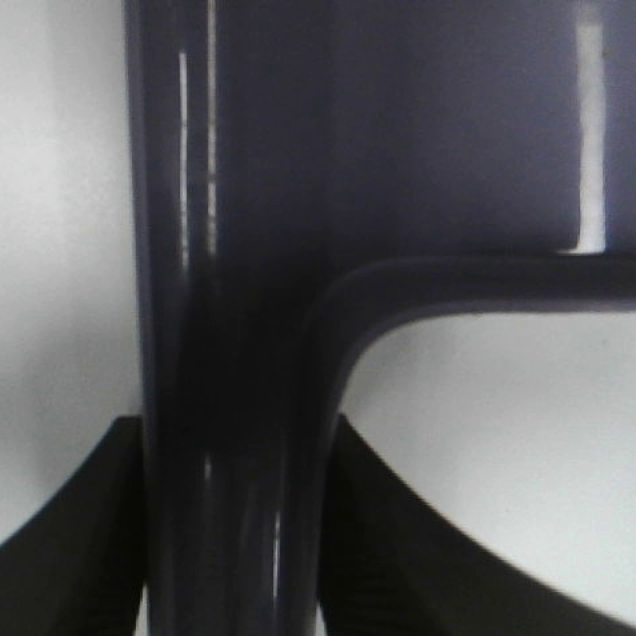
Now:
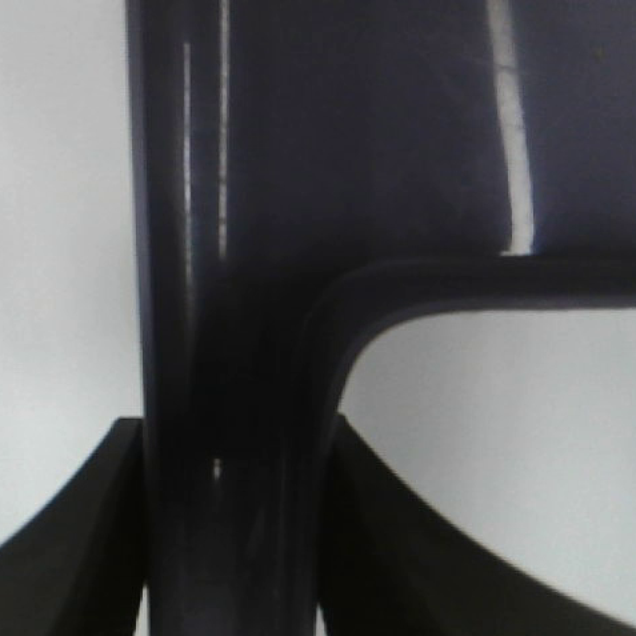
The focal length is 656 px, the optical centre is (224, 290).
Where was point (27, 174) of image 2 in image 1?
out of view
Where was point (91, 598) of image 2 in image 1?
on the gripper
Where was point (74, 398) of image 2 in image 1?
out of view
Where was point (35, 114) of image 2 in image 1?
out of view
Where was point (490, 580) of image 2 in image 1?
on the gripper
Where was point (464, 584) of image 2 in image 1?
on the gripper
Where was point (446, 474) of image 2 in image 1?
hidden
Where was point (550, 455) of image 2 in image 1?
hidden
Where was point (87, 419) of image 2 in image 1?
out of view
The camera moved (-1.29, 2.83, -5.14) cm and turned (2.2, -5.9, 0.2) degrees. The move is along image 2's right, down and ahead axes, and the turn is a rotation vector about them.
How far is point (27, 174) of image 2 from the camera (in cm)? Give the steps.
Match in image 1: out of view, so can't triangulate
Estimated depth ≈ 17.9 cm
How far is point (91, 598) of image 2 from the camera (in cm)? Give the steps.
Match in image 1: it moves with the camera, so can't triangulate
Estimated depth ≈ 7.0 cm
